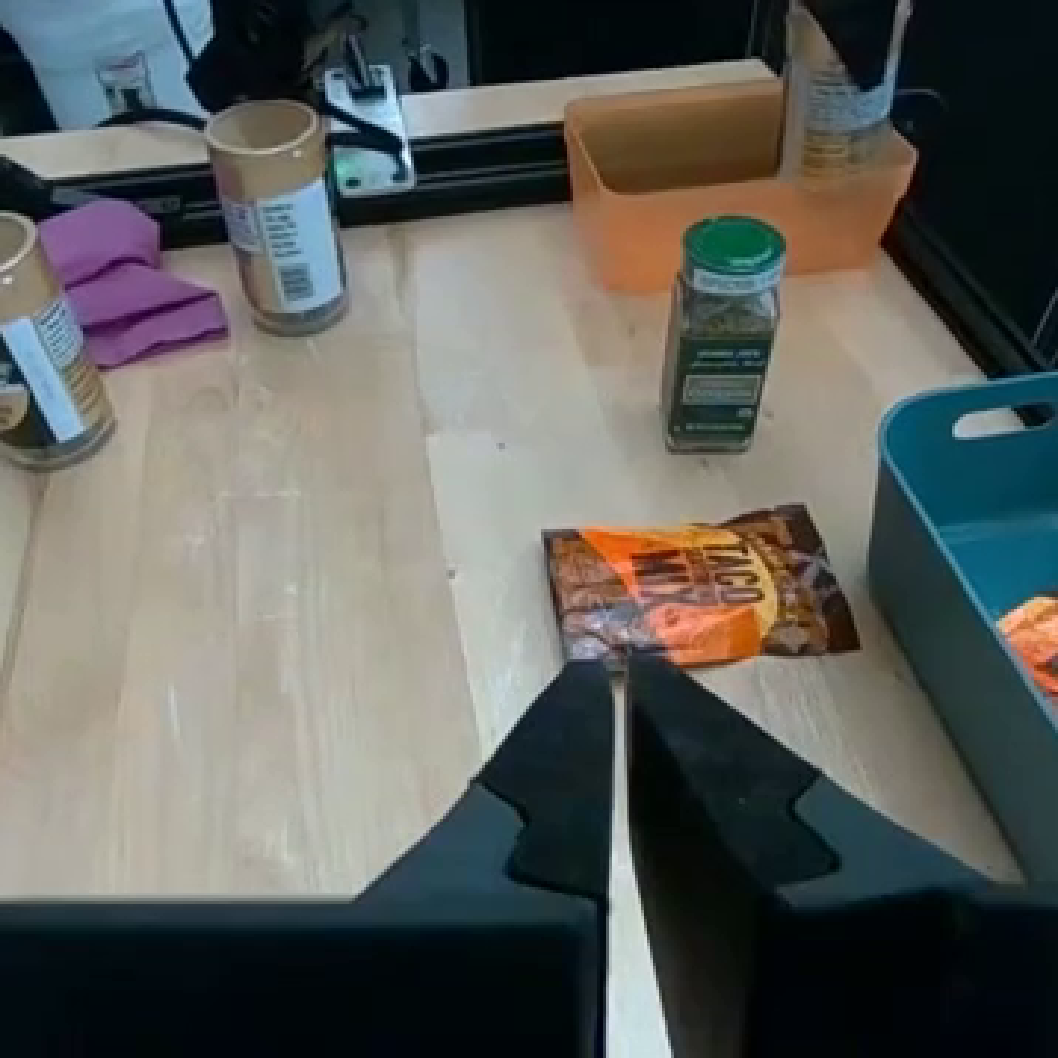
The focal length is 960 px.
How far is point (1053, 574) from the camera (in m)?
0.412
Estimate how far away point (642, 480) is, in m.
0.462
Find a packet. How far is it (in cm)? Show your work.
Position in the image: (707, 595)
Opposite edges: (557, 606), (833, 577)
Span in the image = √((833 - 557)² + (606 - 577)²) = 278 px
Real span ≈ 12.1 cm
Distance from the camera = focal length · real span / span in the image = 960 · 12.1 / 278 = 41.8 cm
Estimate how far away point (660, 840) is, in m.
0.085
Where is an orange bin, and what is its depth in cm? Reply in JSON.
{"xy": [669, 146], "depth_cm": 63.1}
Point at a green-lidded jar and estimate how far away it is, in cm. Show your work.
Position in the image: (722, 338)
Opposite edges: (707, 449), (737, 217)
Span in the image = √((737 - 707)² + (449 - 217)²) = 234 px
Real span ≈ 11.0 cm
Distance from the camera = focal length · real span / span in the image = 960 · 11.0 / 234 = 45.1 cm
